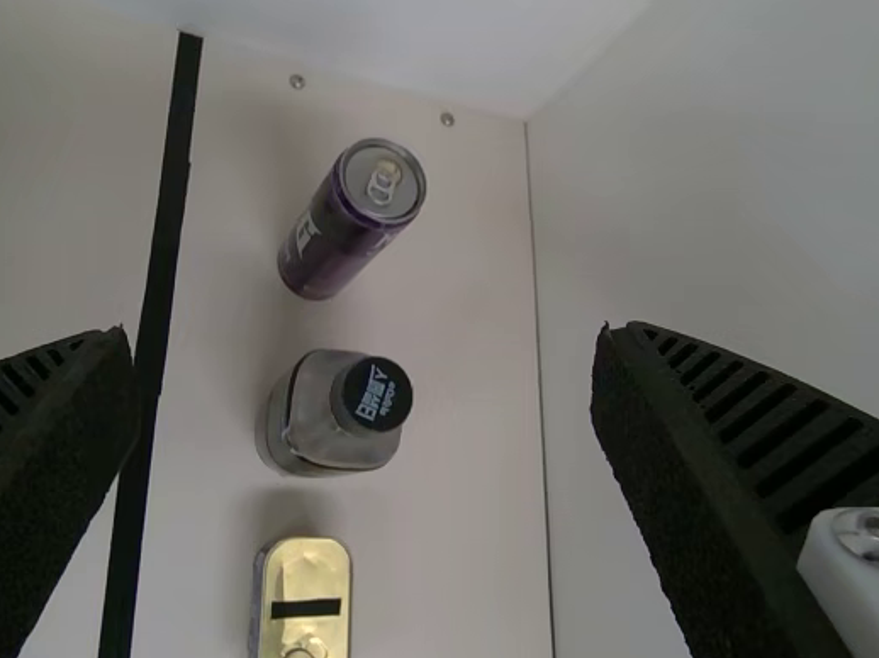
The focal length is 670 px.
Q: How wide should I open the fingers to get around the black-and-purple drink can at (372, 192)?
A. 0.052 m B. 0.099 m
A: A
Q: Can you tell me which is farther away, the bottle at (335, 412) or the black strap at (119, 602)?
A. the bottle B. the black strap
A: B
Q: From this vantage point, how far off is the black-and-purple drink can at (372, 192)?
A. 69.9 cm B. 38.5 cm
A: B
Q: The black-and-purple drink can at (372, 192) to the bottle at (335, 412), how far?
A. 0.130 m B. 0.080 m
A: A
